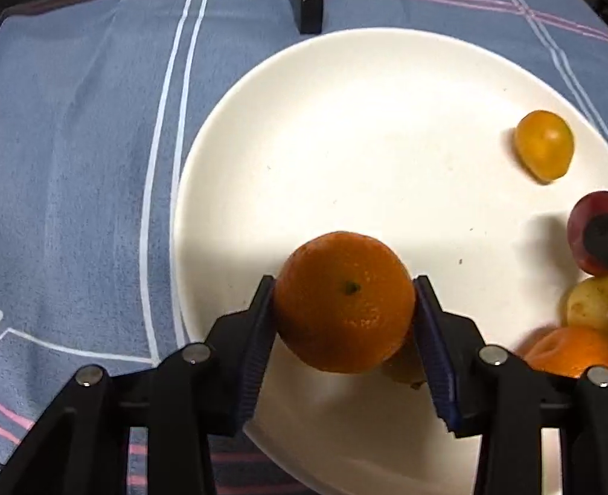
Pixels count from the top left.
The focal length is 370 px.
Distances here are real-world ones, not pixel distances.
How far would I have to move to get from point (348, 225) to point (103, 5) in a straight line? About 10.5 in.
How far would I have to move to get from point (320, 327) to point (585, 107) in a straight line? About 11.2 in.
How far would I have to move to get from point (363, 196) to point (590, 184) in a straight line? About 6.0 in.
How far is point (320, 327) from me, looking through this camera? About 3.8 in.
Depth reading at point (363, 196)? About 6.8 in.
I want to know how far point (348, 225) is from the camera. About 6.6 in.
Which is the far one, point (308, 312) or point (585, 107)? Point (585, 107).
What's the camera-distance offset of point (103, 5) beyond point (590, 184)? About 1.6 in.
